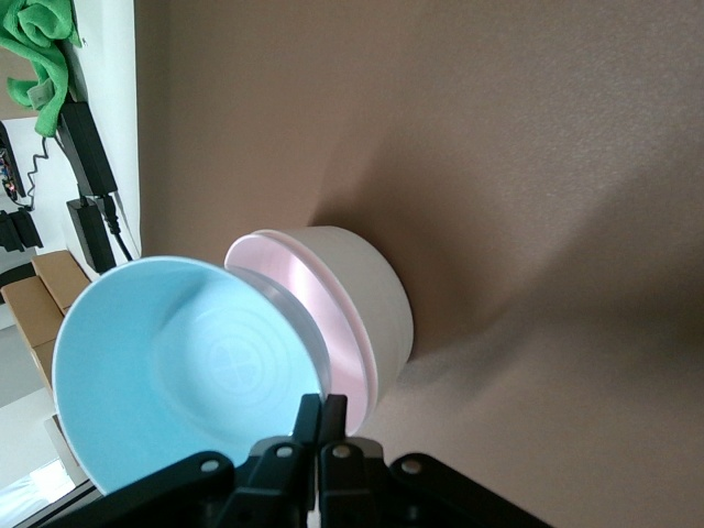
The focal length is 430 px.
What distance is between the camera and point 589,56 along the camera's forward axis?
0.443ft

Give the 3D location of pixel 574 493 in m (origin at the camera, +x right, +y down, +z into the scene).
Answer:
(0.104, 0.108, 0.199)

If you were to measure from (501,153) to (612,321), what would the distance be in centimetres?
7.7

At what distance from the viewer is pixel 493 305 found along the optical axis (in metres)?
0.194

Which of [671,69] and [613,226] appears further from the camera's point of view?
[613,226]

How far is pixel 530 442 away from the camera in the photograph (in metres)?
0.207

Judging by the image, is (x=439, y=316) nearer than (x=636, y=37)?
No

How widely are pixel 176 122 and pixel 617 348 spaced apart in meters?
0.343

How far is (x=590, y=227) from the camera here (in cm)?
15.3

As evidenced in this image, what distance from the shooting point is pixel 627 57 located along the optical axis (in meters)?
0.129

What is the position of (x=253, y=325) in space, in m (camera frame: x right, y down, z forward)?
(-0.046, 0.027, 0.193)

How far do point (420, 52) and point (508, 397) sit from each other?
0.163 m

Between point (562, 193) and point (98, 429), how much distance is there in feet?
0.680

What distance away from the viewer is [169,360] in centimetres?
19.9

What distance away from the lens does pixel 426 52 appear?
6.83 inches

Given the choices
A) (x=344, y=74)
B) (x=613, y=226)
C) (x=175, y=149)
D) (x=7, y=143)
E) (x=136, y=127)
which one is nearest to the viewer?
(x=613, y=226)

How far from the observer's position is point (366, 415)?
0.668 feet
